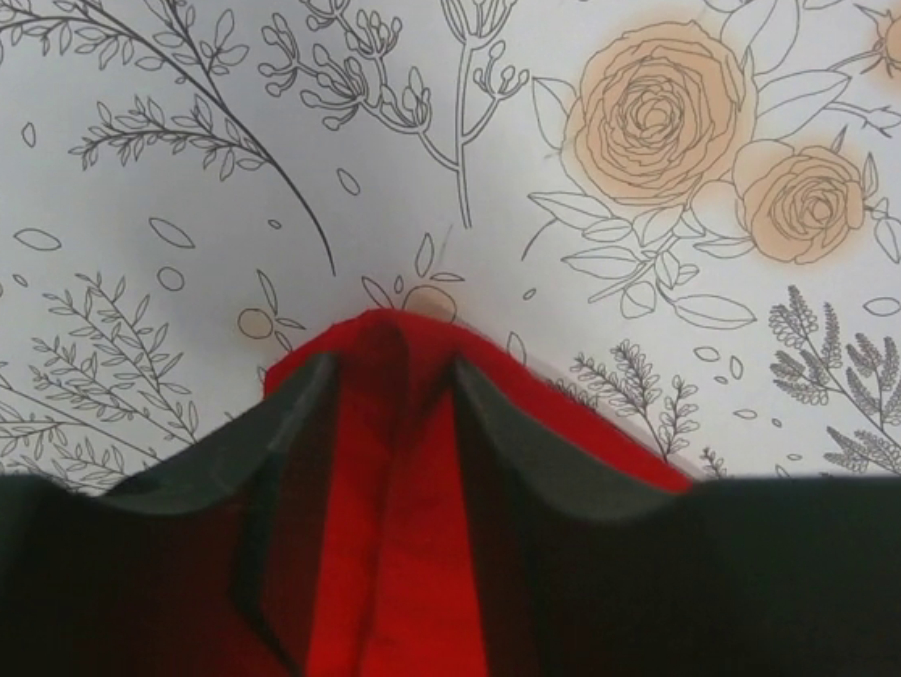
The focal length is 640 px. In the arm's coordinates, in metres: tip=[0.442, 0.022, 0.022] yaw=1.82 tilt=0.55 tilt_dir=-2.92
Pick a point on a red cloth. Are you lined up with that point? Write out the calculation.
Red cloth: at (396, 605)
Going straight down, the gripper lands at: (389, 359)
Offset right in the image ≈ 0.002 m
Offset up in the image ≈ -0.083 m
Image right, in the arm's axes = (cos(yaw), sin(yaw)) = (cos(1.82), sin(1.82)) = (-0.247, 0.969)
Image up, in the arm's axes = (-sin(yaw), cos(yaw)) = (-0.969, -0.247)
Move = offset right × image right + offset up × image up = 0.002 × (-0.247, 0.969) + (-0.083) × (-0.969, -0.247) = (0.080, 0.022) m
New position = tip + move = (0.442, 0.022) + (0.080, 0.022) = (0.522, 0.044) m
Length of the move = √(0.080² + 0.022²) = 0.083 m
Lined up (within 0.02 m)? 0.083 ≥ 0.02, so no
